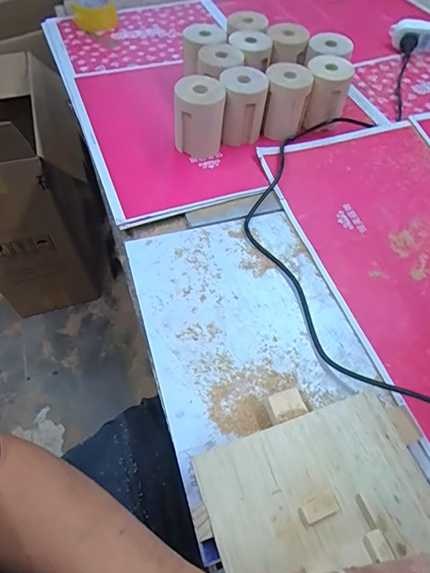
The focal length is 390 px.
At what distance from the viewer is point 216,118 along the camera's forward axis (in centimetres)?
61.0

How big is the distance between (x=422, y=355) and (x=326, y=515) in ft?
0.807

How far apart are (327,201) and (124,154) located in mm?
343

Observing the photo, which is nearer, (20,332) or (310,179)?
(310,179)

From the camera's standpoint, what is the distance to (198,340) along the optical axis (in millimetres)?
481

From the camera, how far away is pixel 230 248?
56.2 centimetres

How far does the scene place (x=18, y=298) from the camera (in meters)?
1.216

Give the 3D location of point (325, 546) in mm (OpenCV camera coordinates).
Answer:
(97, 229, 340)

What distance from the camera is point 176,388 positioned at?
44.6 cm

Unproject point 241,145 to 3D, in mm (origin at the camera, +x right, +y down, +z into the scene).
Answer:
(46, -247, 677)

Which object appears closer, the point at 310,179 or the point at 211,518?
the point at 211,518

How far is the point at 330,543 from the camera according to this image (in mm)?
341

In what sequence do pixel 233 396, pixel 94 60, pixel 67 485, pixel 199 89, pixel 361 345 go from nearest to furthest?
pixel 67 485 → pixel 233 396 → pixel 361 345 → pixel 199 89 → pixel 94 60

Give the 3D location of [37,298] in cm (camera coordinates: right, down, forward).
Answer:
(-57.0, 3.9, 124.2)

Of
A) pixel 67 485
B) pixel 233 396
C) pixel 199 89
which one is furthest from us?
pixel 199 89

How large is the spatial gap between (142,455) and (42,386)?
32.49 inches

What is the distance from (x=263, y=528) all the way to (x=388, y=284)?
1.168ft

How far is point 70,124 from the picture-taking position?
0.884m

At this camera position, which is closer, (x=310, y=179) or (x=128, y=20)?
(x=310, y=179)

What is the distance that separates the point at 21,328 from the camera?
126.9cm

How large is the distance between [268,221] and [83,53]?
577 millimetres

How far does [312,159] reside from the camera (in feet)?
2.178

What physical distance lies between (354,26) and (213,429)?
3.197ft
